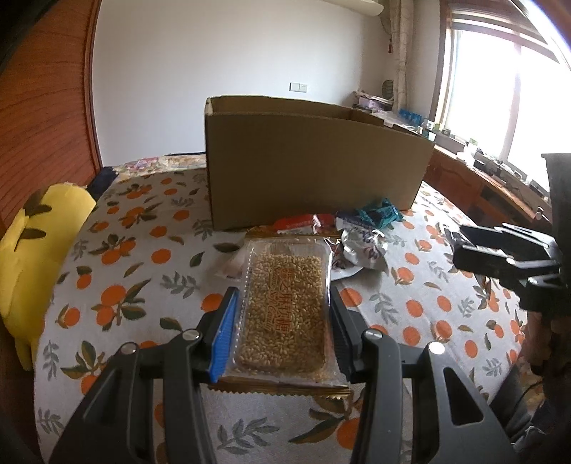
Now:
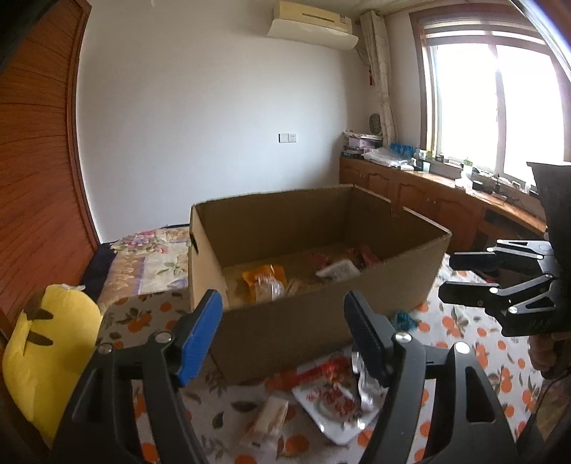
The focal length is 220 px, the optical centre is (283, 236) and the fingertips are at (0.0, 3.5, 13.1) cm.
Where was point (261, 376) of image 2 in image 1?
[247, 225]
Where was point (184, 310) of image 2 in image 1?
[185, 183]
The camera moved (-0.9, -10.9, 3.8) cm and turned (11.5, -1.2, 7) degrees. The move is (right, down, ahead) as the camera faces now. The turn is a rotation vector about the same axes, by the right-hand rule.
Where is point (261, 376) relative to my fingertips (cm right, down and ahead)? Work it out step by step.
Same point in image 1: (247, 225)
Lens distortion: too large to triangulate
Depth ≈ 19.5 cm
Right of the camera ≈ -2.3 cm
Down from the camera ≈ 14.6 cm
From the fingertips = (right, down, depth) − fingertips = (-2.3, 14.6, 19.5) − (0.0, 3.5, 13.1) = (-2.3, 11.1, 6.4) cm
If I closed now, would that point be between the fingertips? no
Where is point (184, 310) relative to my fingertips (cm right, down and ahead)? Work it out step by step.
Same point in image 1: (185, 183)
Lens distortion: too large to triangulate
Depth ≈ 28.6 cm
Right of the camera ≈ -14.6 cm
Down from the camera ≈ 10.9 cm
From the fingertips = (right, down, depth) − fingertips = (-14.6, 10.9, 28.6) − (0.0, 3.5, 13.1) = (-14.6, 7.4, 15.5) cm
If I closed now, would that point be between the fingertips? no
